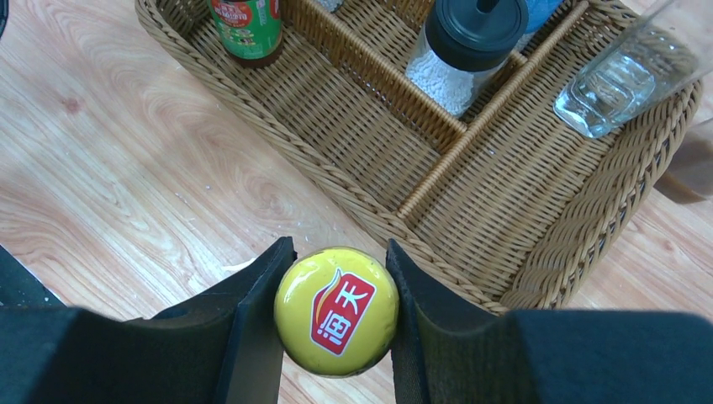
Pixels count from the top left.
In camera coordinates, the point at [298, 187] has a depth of 315 millimetres.
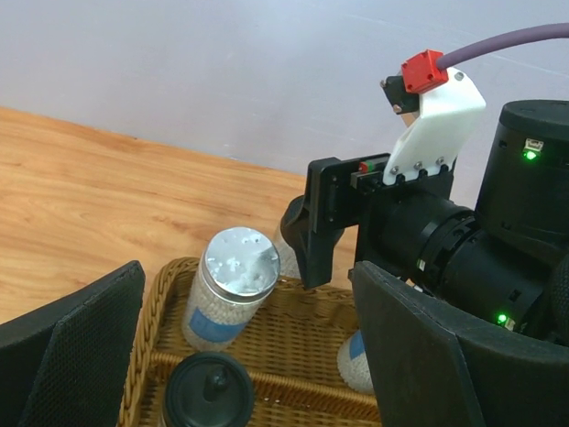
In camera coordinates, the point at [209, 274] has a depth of 274 millimetres.
